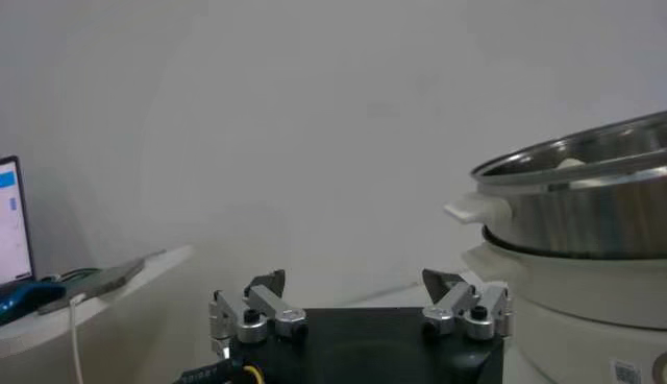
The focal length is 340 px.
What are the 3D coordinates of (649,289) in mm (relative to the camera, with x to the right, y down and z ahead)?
(221, 64, 238)

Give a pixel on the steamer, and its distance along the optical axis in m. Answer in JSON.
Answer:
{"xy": [584, 197], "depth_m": 0.250}

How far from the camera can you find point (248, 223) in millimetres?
703

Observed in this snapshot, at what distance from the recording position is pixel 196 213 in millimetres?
709

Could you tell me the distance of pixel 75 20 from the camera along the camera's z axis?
27.27 inches

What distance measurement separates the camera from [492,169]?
17.22 inches

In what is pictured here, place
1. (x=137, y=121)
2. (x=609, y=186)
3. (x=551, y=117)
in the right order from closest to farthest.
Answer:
(x=609, y=186)
(x=551, y=117)
(x=137, y=121)

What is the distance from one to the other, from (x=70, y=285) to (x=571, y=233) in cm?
60.0

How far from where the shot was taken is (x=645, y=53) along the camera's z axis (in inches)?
24.10

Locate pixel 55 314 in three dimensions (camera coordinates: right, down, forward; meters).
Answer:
(-0.274, 0.115, 0.335)

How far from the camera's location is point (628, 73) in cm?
61.8

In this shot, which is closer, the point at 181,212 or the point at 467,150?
the point at 467,150

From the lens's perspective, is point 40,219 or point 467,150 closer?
point 467,150

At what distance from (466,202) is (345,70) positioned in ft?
1.345

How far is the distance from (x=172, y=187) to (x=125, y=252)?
0.177m

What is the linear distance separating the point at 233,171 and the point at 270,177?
76 millimetres

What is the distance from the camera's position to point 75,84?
704mm

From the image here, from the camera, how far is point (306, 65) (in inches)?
26.18
